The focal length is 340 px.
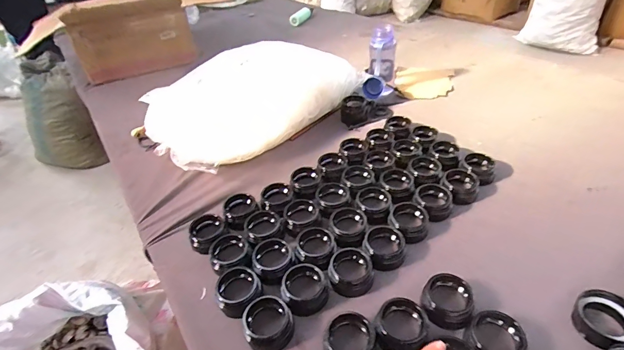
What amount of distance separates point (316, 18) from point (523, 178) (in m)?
1.43

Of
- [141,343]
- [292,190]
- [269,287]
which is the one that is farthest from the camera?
[141,343]

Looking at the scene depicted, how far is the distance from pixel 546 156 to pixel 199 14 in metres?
1.85

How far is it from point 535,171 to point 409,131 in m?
0.26

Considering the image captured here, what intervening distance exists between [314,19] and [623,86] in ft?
4.28

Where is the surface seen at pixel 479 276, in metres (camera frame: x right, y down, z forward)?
(0.252, 0.152, 0.515)

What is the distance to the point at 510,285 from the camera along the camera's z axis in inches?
19.77

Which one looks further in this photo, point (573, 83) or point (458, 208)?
point (573, 83)

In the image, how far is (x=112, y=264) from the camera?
134.5cm

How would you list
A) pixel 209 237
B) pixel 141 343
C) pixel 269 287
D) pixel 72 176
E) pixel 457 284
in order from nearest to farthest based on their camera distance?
pixel 457 284, pixel 269 287, pixel 209 237, pixel 141 343, pixel 72 176

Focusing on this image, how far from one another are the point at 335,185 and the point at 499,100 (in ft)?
1.91

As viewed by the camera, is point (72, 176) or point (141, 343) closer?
point (141, 343)

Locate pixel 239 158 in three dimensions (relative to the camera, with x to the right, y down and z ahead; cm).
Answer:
(-16.1, -3.7, 76.3)

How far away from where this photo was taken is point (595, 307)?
1.448ft

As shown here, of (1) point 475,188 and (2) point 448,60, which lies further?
(2) point 448,60

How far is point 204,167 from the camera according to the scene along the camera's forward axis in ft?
2.20

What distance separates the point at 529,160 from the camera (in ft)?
2.32

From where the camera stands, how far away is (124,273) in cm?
136.8

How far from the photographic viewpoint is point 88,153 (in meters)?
2.40

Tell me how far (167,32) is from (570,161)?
133.3 centimetres

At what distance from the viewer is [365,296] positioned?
488mm

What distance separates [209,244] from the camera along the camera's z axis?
22.65 inches

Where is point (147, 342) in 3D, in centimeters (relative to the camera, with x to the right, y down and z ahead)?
(-38.1, 38.9, 79.4)
